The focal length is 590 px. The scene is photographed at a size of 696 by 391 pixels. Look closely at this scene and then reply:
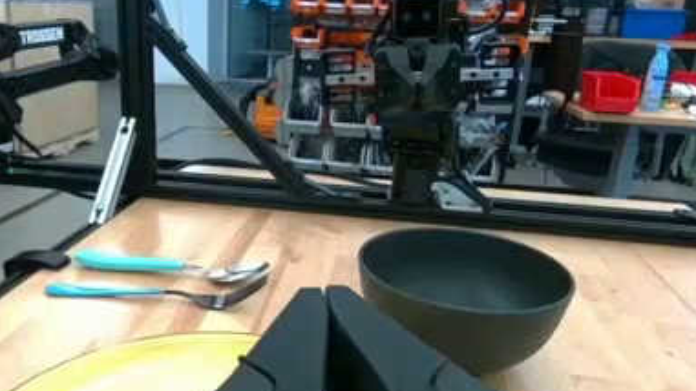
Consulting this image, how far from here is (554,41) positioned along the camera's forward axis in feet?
9.412

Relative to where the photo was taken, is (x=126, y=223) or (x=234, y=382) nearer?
(x=234, y=382)

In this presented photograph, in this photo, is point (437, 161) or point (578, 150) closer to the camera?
point (437, 161)

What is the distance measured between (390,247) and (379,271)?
0.078ft

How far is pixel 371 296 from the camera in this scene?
1.351 ft

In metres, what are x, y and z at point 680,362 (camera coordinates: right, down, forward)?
(0.251, 0.129, 0.485)

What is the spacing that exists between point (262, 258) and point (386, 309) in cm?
23.7

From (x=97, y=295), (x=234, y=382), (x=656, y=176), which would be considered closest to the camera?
(x=234, y=382)

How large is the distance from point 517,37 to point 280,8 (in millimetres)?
2689

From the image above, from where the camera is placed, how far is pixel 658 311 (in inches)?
22.24

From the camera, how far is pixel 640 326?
535 mm

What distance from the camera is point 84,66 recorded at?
30.95 inches

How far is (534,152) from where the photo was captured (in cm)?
316.6

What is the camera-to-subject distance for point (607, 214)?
782 millimetres

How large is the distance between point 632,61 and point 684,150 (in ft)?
4.519

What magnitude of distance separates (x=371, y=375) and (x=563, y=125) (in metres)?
3.145

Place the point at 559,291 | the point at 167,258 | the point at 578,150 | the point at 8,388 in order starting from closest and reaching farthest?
1. the point at 8,388
2. the point at 559,291
3. the point at 167,258
4. the point at 578,150

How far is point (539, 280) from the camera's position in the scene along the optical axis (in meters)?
0.471

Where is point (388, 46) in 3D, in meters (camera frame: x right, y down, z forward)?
(0.035, -0.140, 0.570)

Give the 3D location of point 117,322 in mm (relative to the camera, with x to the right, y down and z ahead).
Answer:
(-190, 105, 462)

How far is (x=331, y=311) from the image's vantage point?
0.092 m

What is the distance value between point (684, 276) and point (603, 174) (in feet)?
7.467
